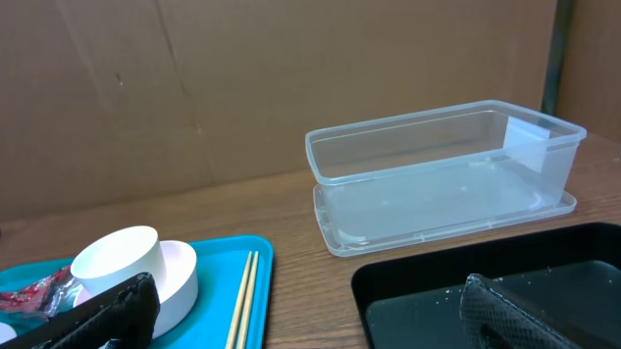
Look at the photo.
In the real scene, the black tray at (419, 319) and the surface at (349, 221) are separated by 5.1 in, point to point.
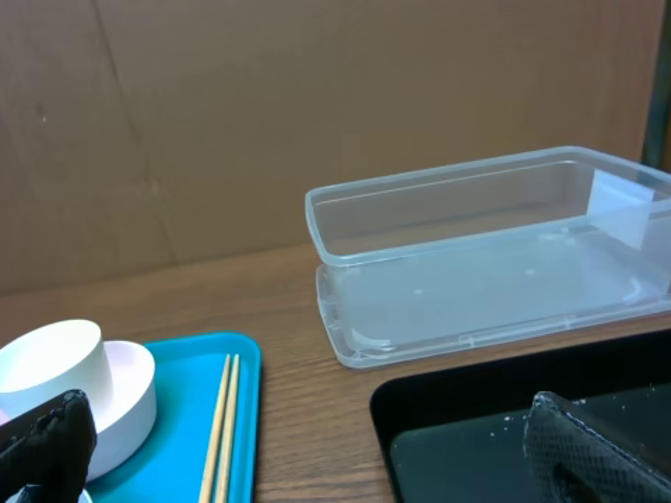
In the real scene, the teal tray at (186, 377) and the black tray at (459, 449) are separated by 9.3 in, point to point.
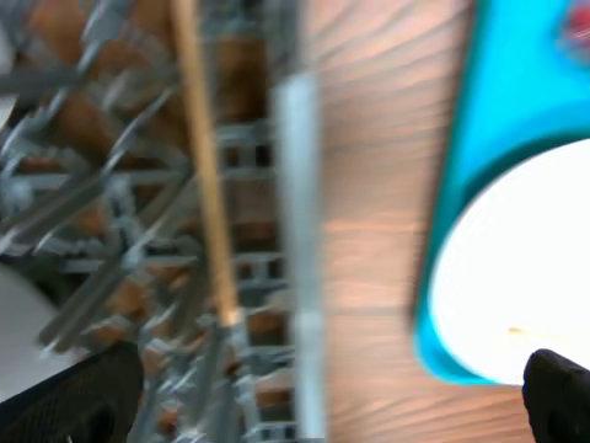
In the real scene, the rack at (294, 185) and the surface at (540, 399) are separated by 3.6 in, point to point.
